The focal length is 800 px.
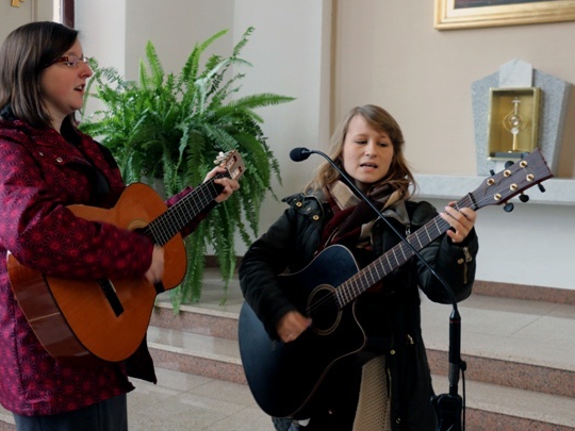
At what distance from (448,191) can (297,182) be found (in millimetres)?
998

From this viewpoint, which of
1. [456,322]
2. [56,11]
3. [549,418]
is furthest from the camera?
[56,11]

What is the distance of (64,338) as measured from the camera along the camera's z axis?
1.61 m

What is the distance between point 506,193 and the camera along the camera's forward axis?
64.4 inches

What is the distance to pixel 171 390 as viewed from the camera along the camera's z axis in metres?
3.62

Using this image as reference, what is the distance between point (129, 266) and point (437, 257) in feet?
2.26

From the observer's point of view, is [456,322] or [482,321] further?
[482,321]

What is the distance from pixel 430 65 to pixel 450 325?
12.3ft

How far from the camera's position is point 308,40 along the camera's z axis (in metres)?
5.31

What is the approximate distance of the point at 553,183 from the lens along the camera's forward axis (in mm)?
4456

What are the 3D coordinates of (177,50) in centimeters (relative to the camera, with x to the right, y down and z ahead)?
(-75, -113, 542)

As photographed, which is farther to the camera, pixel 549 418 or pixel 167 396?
pixel 167 396

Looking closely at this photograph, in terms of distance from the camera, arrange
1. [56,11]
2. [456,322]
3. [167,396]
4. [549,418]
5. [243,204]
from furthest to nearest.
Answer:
[56,11] → [243,204] → [167,396] → [549,418] → [456,322]

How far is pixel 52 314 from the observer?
1590mm

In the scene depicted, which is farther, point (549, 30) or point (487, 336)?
point (549, 30)

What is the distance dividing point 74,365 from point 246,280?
1.82 ft

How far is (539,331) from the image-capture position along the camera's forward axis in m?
3.85

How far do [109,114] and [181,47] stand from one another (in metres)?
1.24

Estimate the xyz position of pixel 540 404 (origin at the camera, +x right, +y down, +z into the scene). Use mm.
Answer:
(974, 731, 3106)

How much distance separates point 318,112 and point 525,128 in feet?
4.34

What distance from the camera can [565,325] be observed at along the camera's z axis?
4.03m

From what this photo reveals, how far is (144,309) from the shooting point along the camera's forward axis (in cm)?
178

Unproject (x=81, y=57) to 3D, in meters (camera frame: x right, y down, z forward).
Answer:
(-0.46, -0.35, 1.76)
